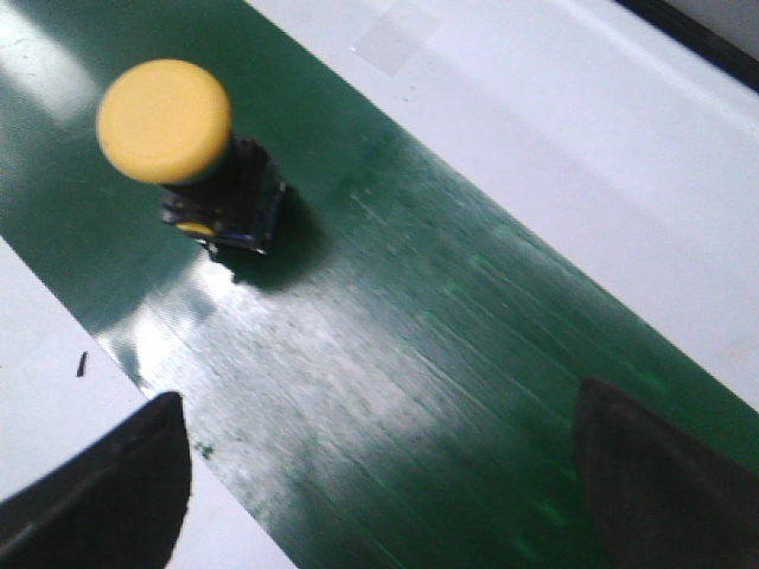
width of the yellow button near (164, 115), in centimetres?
About 3.6 cm

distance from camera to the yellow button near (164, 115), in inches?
About 6.2 in

